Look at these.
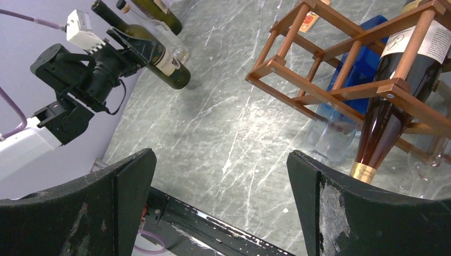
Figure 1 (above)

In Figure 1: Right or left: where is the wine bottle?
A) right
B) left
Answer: A)
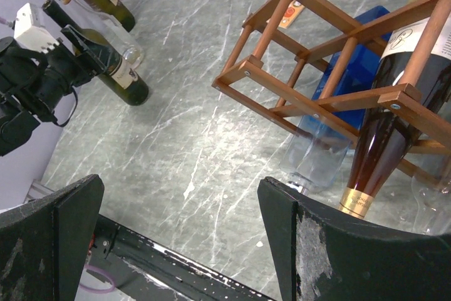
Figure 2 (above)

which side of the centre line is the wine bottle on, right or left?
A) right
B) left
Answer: A)
